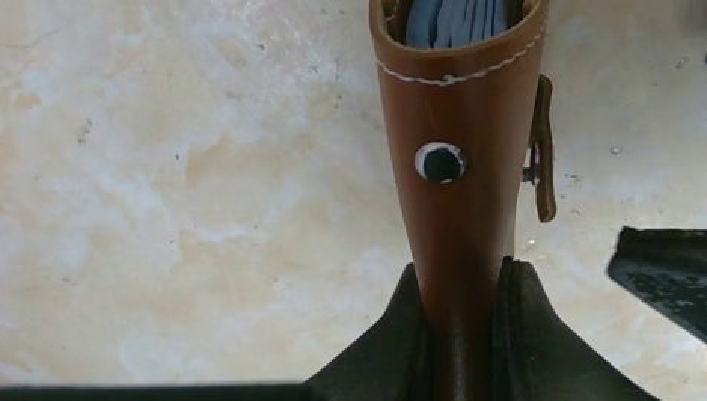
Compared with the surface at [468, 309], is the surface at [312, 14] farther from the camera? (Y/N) Y
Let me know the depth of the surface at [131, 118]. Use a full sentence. The scene depth at the surface at [131, 118] is 18.7 centimeters.
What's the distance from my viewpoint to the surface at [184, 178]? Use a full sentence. The surface at [184, 178] has a depth from the camera of 19.6 centimeters.
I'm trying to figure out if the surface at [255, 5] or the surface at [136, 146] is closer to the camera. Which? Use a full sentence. Between the surface at [136, 146] and the surface at [255, 5], the nearer to the camera turns out to be the surface at [255, 5].
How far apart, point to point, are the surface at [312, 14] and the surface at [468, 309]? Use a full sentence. Measured in 3D, the distance from the surface at [312, 14] to the surface at [468, 309] is 8.7 centimeters.
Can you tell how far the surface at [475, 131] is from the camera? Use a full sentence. The surface at [475, 131] appears at a camera distance of 8.4 centimeters.
